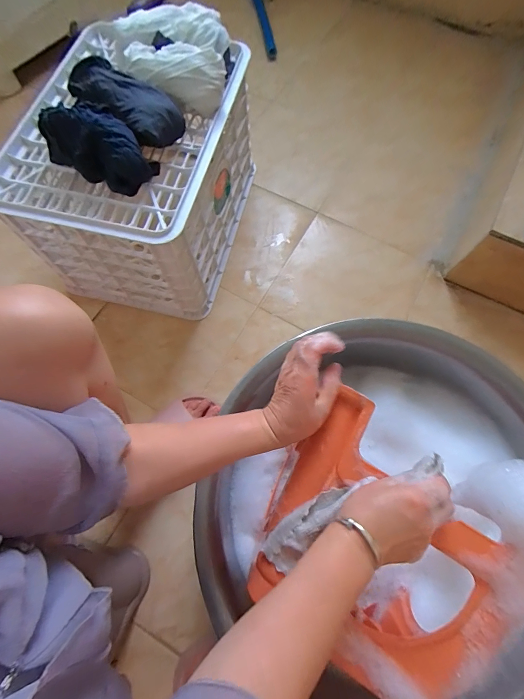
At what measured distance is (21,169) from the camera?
0.518m

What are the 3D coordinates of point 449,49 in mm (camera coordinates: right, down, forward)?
(605, -968, 1028)

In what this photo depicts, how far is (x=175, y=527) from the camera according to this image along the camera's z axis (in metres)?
0.573

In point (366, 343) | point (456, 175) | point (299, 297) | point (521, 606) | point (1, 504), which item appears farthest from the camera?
point (456, 175)

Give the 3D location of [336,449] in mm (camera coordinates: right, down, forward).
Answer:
(81, 108, 346)

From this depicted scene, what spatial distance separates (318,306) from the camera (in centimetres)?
72.1

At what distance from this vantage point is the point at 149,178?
1.604 feet

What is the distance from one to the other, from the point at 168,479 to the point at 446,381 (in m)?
0.482

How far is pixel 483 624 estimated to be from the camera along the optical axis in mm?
314

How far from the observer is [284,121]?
3.004ft

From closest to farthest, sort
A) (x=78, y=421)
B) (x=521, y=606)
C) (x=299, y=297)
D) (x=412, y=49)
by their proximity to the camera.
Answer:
(x=78, y=421)
(x=521, y=606)
(x=299, y=297)
(x=412, y=49)

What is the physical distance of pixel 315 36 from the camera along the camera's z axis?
0.988 m

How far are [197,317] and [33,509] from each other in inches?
20.01

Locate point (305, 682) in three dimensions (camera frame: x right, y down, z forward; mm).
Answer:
(31, 239, 228)

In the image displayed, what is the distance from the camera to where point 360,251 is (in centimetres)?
76.1

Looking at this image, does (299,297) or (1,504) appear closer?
(1,504)

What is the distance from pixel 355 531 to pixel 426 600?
12.96 inches

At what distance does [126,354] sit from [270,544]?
484 millimetres

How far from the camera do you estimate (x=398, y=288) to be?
2.379ft

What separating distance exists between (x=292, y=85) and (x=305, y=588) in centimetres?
119.8

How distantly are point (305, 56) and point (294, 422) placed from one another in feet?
3.829

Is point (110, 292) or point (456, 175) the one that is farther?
point (456, 175)

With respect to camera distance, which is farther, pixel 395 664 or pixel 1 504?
pixel 395 664
